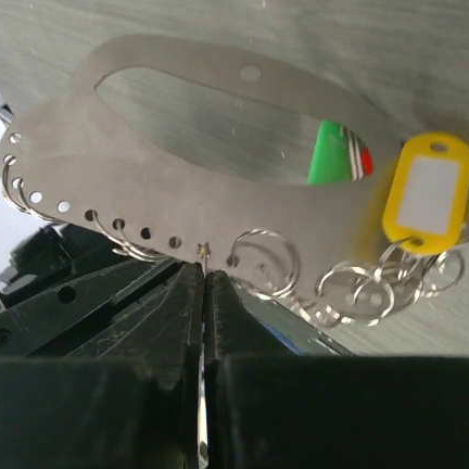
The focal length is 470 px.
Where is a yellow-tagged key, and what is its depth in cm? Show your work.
Location: (429, 191)
Opposite edges: (413, 253), (447, 133)
Apparent span = sqrt((447 - 413)^2 + (253 - 133)^2) = 125 px
Actual span: about 3.9 cm
Distance = focal length * actual span / apparent span = 470 * 3.9 / 125 = 14.7 cm
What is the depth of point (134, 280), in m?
0.198
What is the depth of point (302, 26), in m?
0.171
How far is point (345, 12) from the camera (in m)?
0.154
